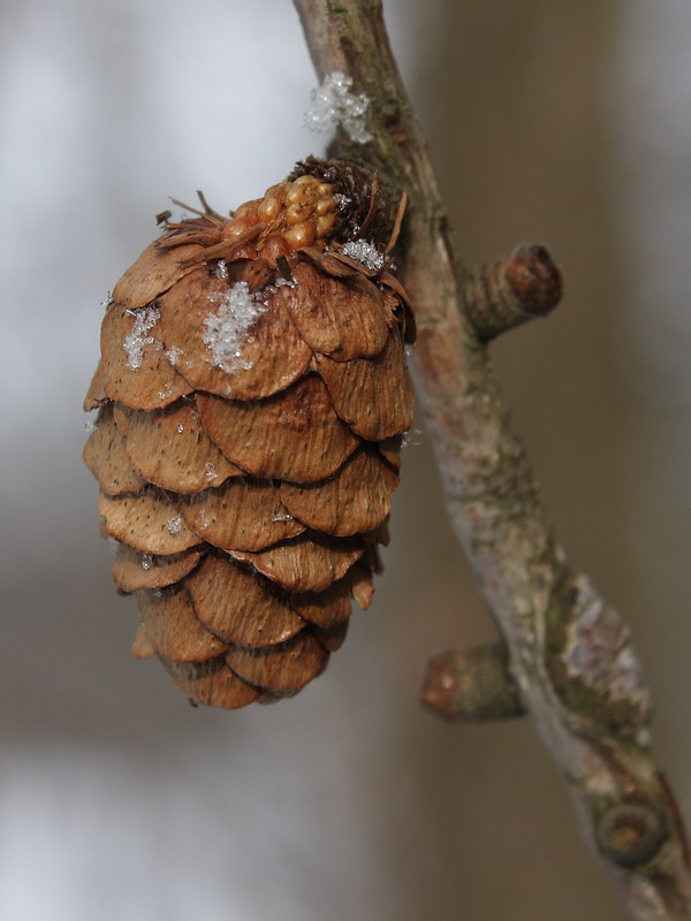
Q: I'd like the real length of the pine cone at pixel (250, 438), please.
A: 0.031 m
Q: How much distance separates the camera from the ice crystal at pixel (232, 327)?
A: 0.068 m
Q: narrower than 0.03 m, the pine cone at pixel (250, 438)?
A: Yes
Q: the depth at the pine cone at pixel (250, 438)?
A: 0.069 m
